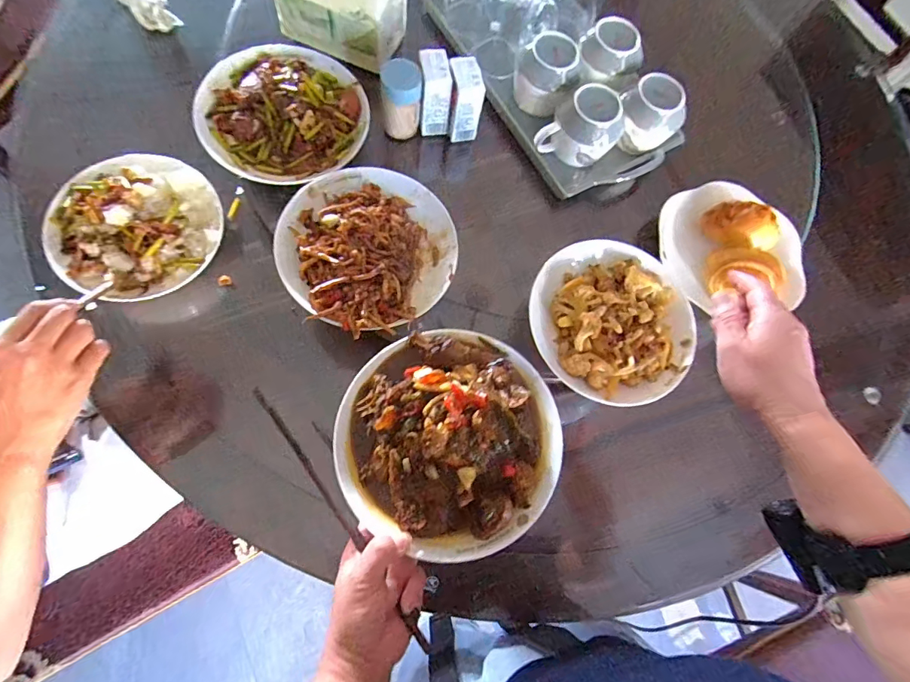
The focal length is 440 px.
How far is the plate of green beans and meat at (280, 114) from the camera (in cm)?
54.9
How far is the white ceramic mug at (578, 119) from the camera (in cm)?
57.4
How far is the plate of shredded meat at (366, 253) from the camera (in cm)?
51.1
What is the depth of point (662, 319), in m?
0.504
